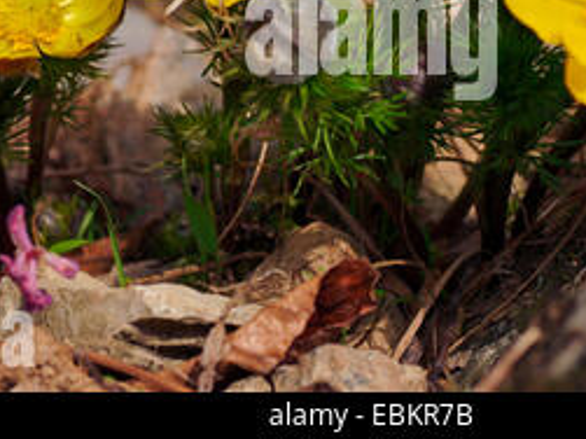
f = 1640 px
Q: Estimate the actual length of the gray rock at (349, 372). Answer in a sentence.
A: The estimated length of the gray rock at (349, 372) is 2.6 centimetres.
Q: Depth estimate for the gray rock at (349, 372), please. Answer in a sentence.
A: The distance from the camera to the gray rock at (349, 372) is 29.2 centimetres.
